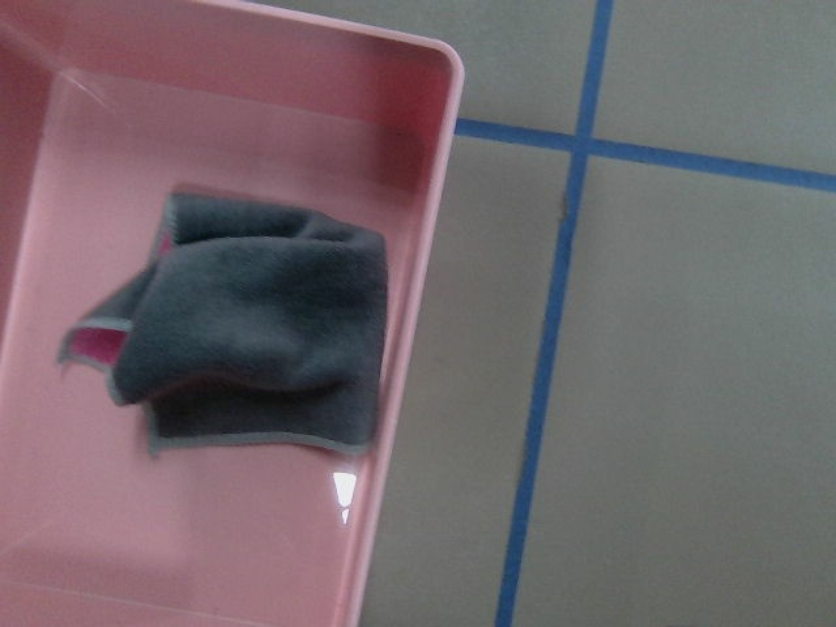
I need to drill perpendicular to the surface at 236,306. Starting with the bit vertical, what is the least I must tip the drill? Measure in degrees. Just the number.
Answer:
23
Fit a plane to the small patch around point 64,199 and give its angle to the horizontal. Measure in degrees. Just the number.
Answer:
2
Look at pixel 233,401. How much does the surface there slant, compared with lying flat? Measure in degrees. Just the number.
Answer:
8
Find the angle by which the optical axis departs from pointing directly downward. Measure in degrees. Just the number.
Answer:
1
